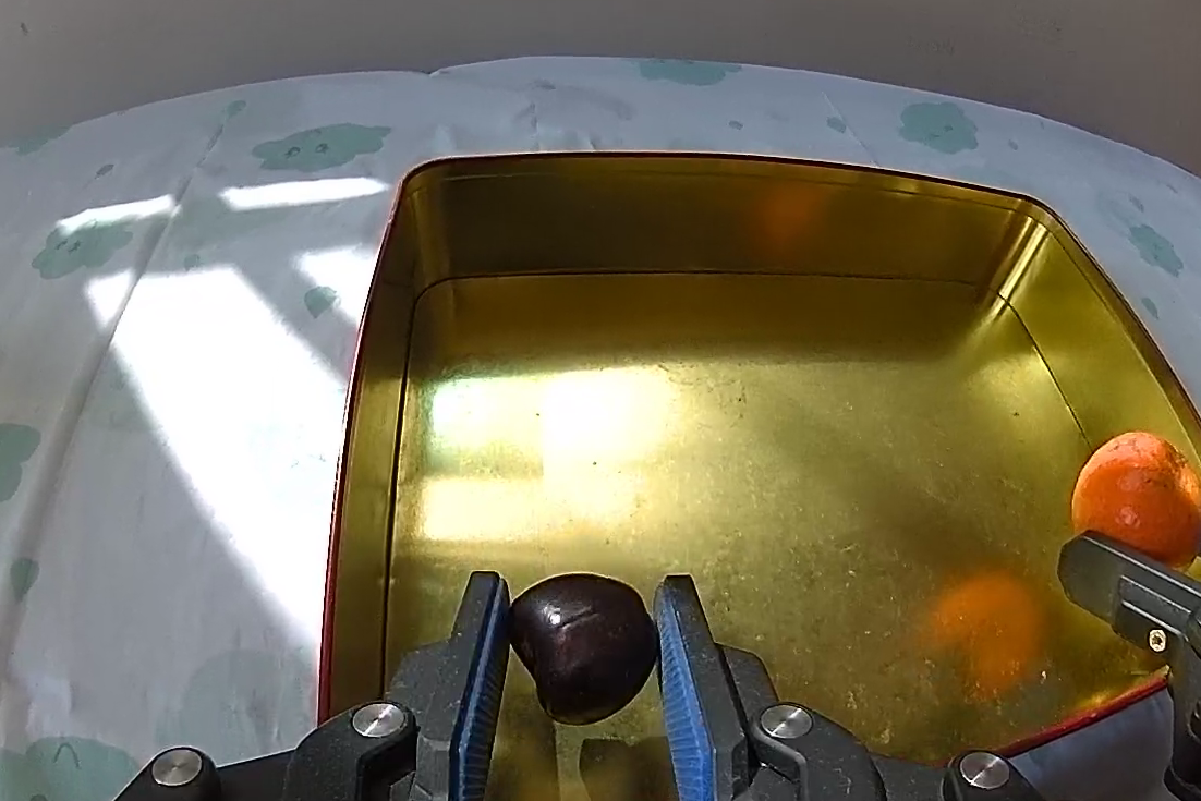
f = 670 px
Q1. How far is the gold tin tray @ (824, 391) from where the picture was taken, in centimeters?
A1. 20.3 centimeters

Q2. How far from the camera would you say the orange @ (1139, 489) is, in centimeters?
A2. 11.6 centimeters

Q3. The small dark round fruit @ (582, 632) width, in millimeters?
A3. 22 millimeters

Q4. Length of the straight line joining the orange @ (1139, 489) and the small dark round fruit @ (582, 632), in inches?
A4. 5.2 inches

